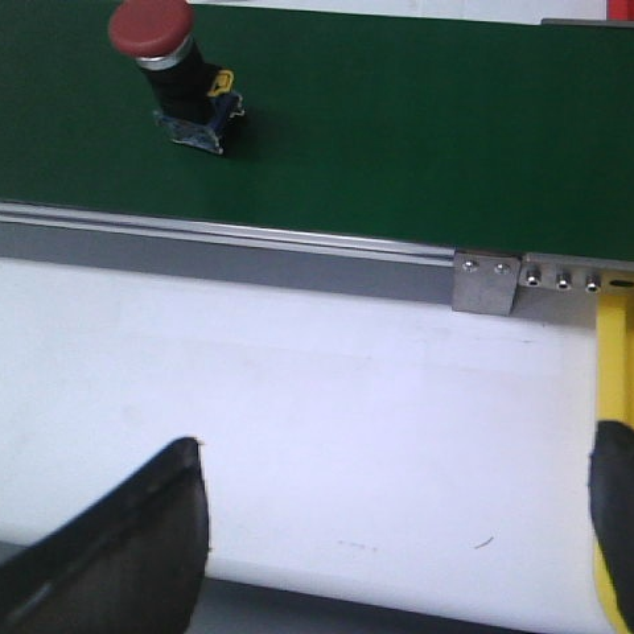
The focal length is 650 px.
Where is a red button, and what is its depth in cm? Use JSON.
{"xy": [147, 27], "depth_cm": 28.9}
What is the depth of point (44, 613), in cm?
6.5
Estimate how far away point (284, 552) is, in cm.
33.1
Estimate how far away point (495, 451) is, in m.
0.34
